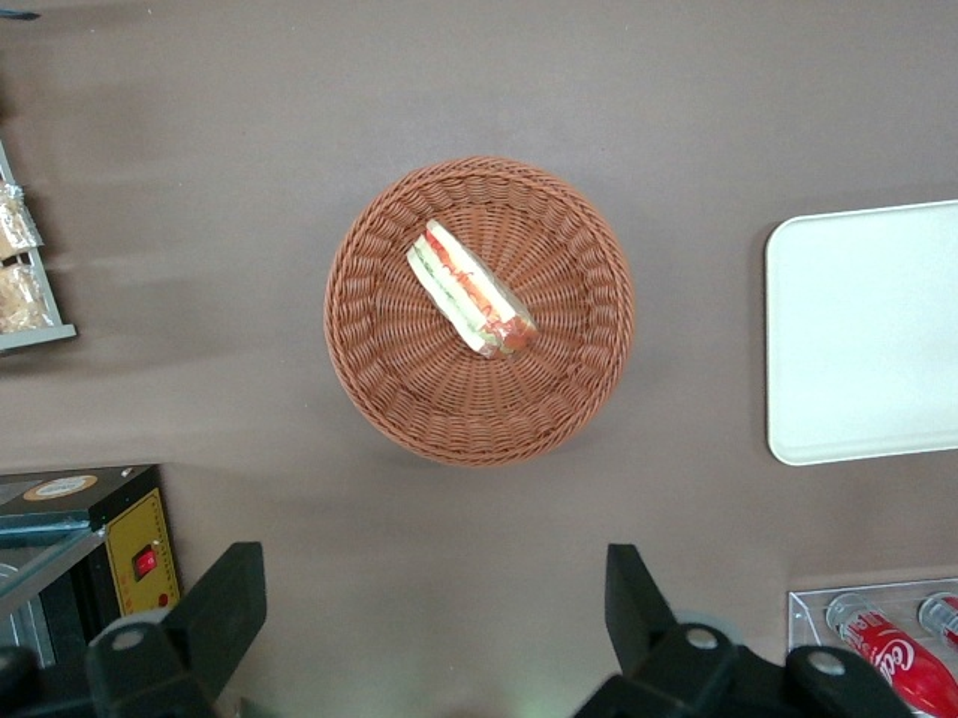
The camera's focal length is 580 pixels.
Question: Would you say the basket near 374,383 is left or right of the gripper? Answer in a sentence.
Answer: Aligning the TCP with the basket requires a shift to the left.

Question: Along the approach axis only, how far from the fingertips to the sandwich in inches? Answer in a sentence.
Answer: For the fingertips to be even with the sandwich, the arm must advance 14 in.

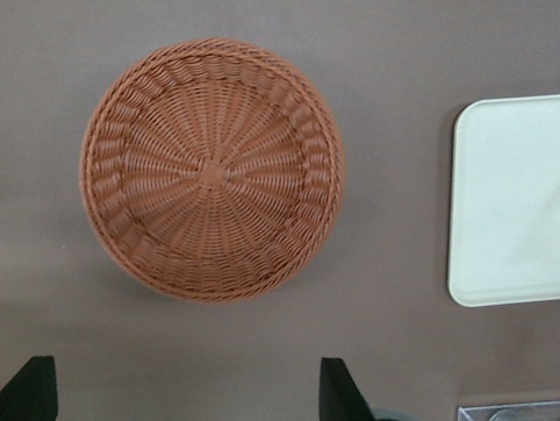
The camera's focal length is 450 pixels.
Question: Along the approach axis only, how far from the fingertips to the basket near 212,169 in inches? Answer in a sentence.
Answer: For the fingertips to be even with the basket near 212,169, the arm must advance 15 in.

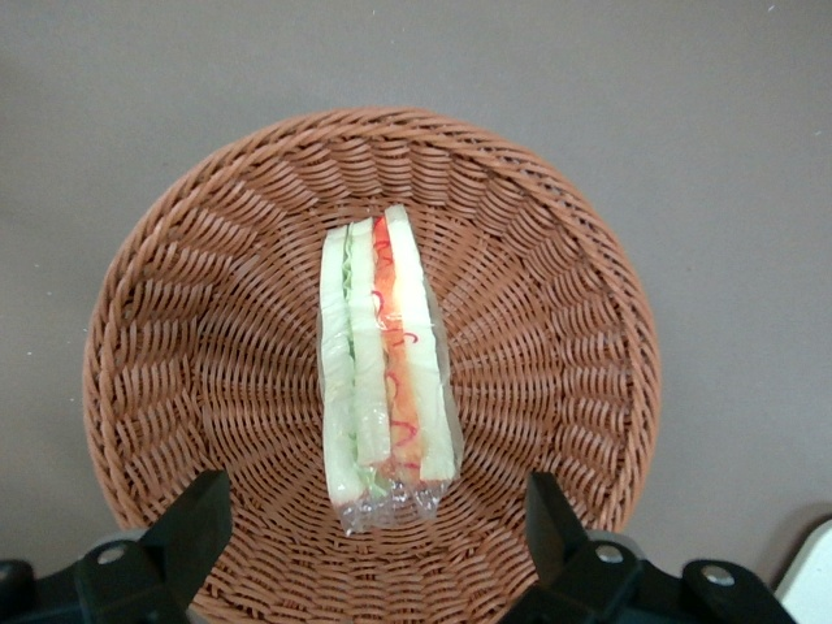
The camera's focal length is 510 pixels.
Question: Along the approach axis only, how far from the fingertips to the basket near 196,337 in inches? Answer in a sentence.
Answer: For the fingertips to be even with the basket, the arm must advance 5 in.

